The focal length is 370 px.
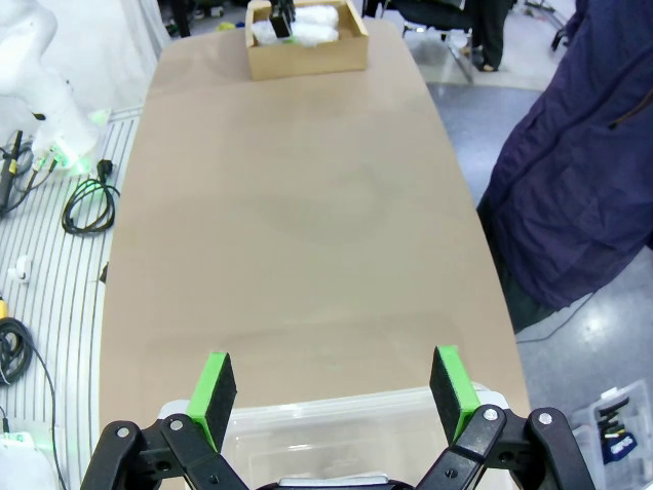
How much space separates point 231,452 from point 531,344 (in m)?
1.399

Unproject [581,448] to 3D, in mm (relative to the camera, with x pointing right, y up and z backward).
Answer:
(972, -767, -1032)

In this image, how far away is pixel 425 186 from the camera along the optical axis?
0.596 metres

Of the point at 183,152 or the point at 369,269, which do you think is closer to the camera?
the point at 369,269

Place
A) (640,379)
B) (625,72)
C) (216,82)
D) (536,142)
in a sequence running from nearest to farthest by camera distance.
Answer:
(625,72), (536,142), (216,82), (640,379)

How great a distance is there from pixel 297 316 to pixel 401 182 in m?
0.277

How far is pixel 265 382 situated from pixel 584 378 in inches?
60.71

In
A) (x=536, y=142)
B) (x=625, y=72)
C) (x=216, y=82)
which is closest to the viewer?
(x=625, y=72)

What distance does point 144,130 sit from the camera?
66.5cm

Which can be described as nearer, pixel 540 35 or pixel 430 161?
pixel 430 161

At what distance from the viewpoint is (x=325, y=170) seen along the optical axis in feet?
1.999

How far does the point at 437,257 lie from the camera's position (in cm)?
53.5

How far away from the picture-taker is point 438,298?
505 millimetres

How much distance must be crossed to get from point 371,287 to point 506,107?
205.8cm

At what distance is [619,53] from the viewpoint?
1.111 ft

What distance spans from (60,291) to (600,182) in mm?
991

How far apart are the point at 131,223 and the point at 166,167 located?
12.0cm

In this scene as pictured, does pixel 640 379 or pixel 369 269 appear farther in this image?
pixel 640 379

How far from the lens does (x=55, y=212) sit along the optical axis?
2.428ft

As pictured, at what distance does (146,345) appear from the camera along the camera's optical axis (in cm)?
47.0

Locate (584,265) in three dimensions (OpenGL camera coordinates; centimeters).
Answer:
(41.2, -3.1, -49.8)

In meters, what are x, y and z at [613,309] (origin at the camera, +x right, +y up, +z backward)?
(1.424, -0.312, -1.452)

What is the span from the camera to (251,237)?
550 millimetres
